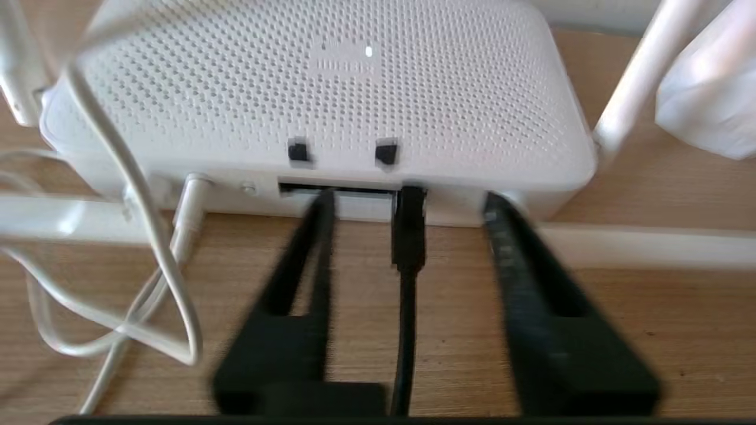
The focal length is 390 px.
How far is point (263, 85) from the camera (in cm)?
13.3
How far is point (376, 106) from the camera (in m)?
0.13
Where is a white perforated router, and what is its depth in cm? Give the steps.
Location: (227, 78)
Endpoints: (106, 112), (581, 112)
Size in the image = 581 - 106 = 475 px
Physical size: about 16.7 cm
Distance from the camera = focal length * physical size / size in the image = 390 * 16.7 / 475 = 13.7 cm
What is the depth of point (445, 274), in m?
0.16
